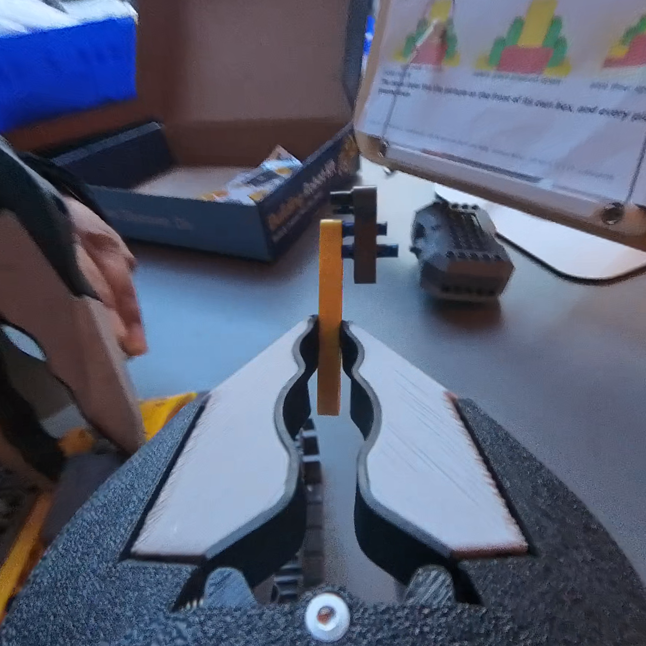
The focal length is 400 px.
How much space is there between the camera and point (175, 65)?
60.4cm

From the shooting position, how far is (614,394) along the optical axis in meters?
0.221

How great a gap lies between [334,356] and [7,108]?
739 mm

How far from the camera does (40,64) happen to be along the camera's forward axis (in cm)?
62.2

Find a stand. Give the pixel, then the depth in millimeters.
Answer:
[574, 71], 257 millimeters

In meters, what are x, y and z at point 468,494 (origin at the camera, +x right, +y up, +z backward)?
(0.027, -0.032, -0.069)

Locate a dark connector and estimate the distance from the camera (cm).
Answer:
(364, 234), 14.5 cm

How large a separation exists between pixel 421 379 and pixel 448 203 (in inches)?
10.75

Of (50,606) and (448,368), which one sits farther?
(448,368)

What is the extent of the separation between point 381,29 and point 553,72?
0.172m

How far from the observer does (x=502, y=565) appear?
5.8cm

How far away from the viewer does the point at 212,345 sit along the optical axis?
0.996 feet

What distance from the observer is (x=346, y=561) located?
0.170 meters

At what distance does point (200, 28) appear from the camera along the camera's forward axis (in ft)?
1.895

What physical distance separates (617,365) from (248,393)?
242 mm

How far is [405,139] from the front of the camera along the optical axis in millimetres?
352

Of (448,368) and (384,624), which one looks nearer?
(384,624)

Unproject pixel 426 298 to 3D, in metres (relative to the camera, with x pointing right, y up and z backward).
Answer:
(0.081, 0.016, -0.312)

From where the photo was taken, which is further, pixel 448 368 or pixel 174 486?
pixel 448 368
